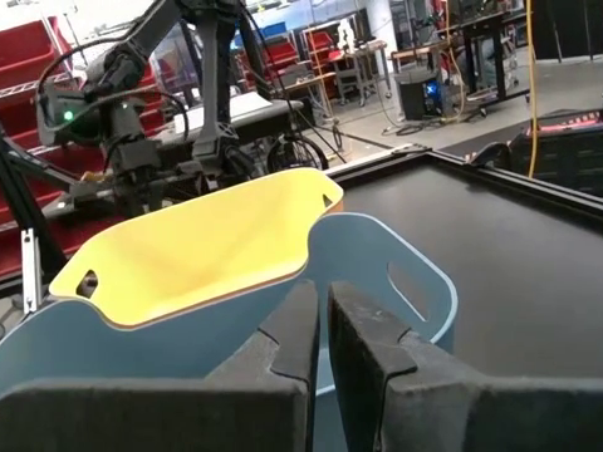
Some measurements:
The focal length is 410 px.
I want to know how far the point at (190, 245) is from the camera. Report lengths in inches.
Answer:
20.8 inches
Is the point at (472, 251) nearer to the point the photo was taken from than the point at (55, 25)? Write 1 for yes and 0 for no.
Answer:
1
does the camera sit more than 80 inches from the point at (469, 93)
Write 1 for yes and 0 for no.
Answer:
1
how much further is the point at (435, 78) than the point at (160, 288) from the cam
Report lengths in inches.
Answer:
148.0 inches
How far away does the point at (113, 50) sit from the point where this was shot, in inches?
Answer:
21.8 inches
